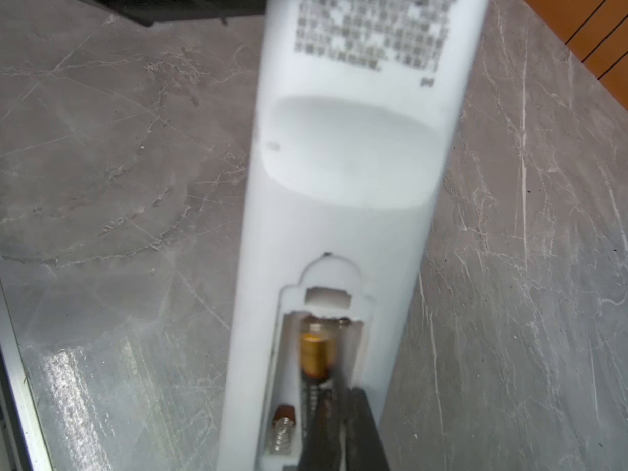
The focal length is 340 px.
**Out of the surface at 284,389 and the surface at 611,178, which one is the farther away?
[A] the surface at 284,389
[B] the surface at 611,178**
B

**i need the depth for the surface at 521,358
[A] 0.187 metres
[B] 0.290 metres
[C] 0.121 metres**
B

**Order the surface at 475,290 and the surface at 465,56 by distance to the camera: which is closest?
[A] the surface at 475,290
[B] the surface at 465,56**
B

